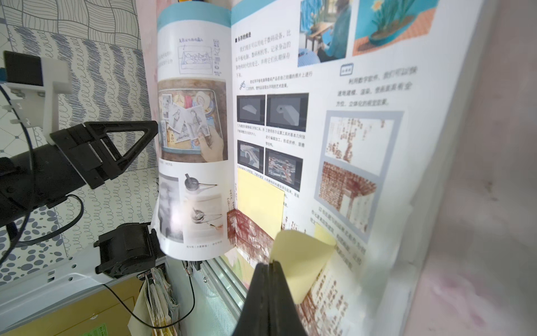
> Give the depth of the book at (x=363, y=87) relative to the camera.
10.4 cm
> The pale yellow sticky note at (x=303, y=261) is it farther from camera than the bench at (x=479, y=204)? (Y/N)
Y
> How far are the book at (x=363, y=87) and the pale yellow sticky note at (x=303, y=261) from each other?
10.3 cm
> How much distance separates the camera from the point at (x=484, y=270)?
8.2 cm
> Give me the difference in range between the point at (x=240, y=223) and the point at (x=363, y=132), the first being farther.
12.9 cm
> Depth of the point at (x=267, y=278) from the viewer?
8.1 cm
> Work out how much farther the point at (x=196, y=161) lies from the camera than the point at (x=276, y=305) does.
13.7 cm
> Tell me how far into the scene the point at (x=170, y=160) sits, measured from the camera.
20.7 cm
